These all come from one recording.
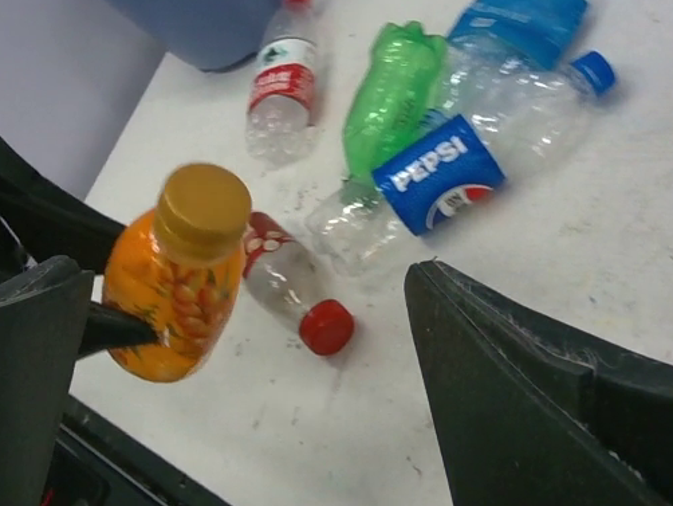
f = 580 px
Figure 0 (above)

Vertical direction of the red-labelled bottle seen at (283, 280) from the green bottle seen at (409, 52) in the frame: down
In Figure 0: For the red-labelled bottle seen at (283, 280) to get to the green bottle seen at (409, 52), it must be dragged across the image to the right.
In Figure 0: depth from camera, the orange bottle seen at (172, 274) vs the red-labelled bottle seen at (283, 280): closer
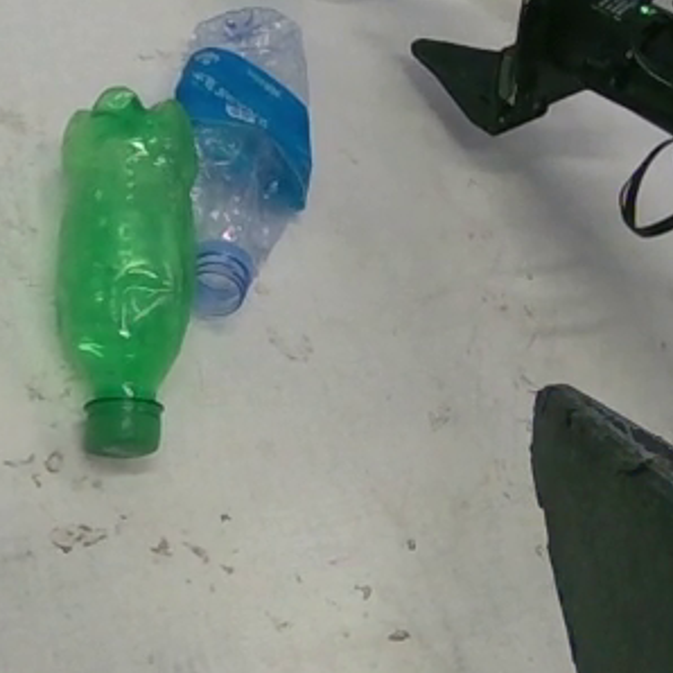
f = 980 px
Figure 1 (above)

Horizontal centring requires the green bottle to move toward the right.
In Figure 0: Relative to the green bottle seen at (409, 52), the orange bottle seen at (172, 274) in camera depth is closer.
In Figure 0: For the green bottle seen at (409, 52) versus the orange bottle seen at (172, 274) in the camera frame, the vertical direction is up.
